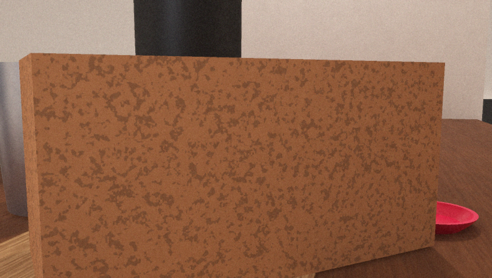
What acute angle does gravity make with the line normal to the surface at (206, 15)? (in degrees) 90
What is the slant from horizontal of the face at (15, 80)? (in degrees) 89
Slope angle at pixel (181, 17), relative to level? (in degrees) 89
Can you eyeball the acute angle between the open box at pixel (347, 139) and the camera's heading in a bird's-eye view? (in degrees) 62
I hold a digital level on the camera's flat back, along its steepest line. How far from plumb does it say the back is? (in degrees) 8
